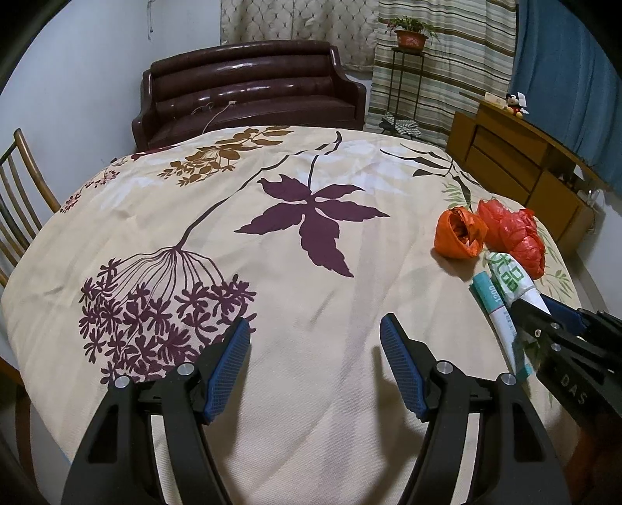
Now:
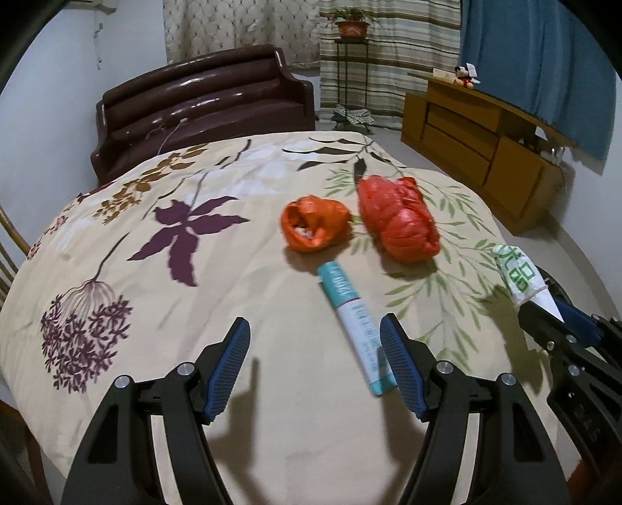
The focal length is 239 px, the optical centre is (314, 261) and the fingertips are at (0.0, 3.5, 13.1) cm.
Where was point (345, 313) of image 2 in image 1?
[498, 317]
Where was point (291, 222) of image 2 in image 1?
[453, 229]
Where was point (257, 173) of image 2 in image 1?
[376, 169]
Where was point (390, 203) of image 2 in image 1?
[519, 229]
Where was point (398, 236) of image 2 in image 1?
[526, 258]
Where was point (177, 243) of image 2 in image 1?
[306, 223]
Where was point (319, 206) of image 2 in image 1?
[475, 219]
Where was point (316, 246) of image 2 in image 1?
[474, 255]
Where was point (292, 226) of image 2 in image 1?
[455, 233]
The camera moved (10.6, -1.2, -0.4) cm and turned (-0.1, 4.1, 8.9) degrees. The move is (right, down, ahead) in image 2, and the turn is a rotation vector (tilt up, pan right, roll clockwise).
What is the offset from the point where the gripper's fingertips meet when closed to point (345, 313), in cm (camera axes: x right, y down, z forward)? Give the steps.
In image 1: (498, 317)
Lens distortion: too large to triangulate
Depth by eye ≈ 14.3 cm
Right of the camera = (x − centre x) × depth ÷ focal length = (345 − 314) × 14.3 ÷ 239 = 1.9 cm
Down from the camera = (y − centre y) × depth ÷ focal length = (313 − 261) × 14.3 ÷ 239 = 3.1 cm
Offset = (right, down, depth) − fingertips = (1.9, 3.1, 14.3) − (0.0, 3.5, 13.1) = (1.9, -0.4, 1.2) cm
Between the fingers? maybe
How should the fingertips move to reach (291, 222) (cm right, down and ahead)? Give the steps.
In image 1: (453, 229)
Lens distortion: too large to triangulate
Depth by eye ≈ 17.0 cm
Right of the camera = (x − centre x) × depth ÷ focal length = (291 − 314) × 17.0 ÷ 239 = -1.6 cm
Down from the camera = (y − centre y) × depth ÷ focal length = (222 − 261) × 17.0 ÷ 239 = -2.8 cm
Offset = (right, down, depth) − fingertips = (-1.6, -2.8, 17.0) − (0.0, 3.5, 13.1) = (-1.6, -6.3, 3.9) cm
Between the fingers? no
